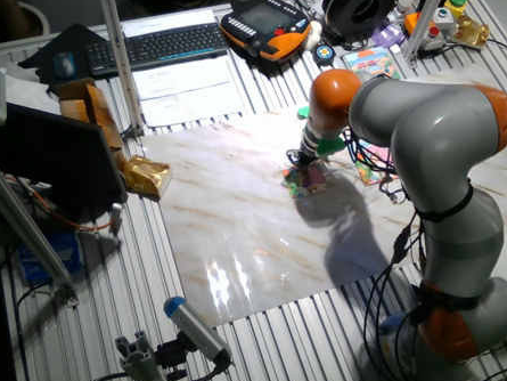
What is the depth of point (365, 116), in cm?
99.5
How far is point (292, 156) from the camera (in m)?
1.446
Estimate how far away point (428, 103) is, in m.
0.846
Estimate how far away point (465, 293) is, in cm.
91.8
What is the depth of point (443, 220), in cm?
87.8
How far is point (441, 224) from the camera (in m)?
0.887
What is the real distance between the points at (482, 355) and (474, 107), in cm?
46.2
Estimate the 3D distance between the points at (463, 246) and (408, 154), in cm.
20.2
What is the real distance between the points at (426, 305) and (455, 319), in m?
0.056
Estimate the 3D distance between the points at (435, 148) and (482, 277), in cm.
27.0
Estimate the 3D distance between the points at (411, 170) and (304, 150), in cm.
60.3
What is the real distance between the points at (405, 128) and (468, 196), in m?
0.158
